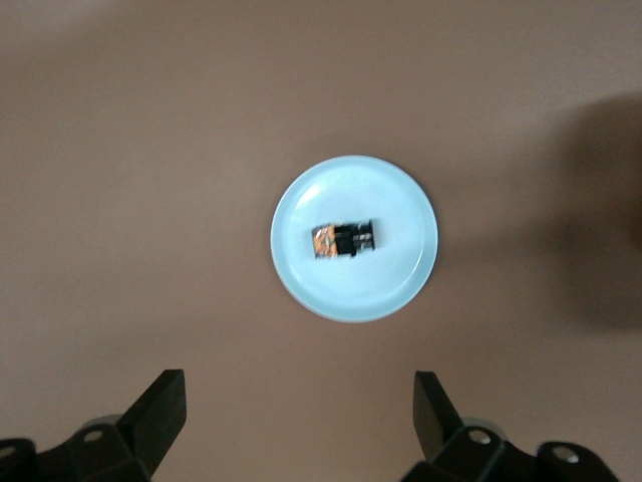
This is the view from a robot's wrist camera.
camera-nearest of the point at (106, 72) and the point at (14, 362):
the point at (106, 72)
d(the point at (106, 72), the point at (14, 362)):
0.407 meters
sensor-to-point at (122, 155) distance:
0.464 meters
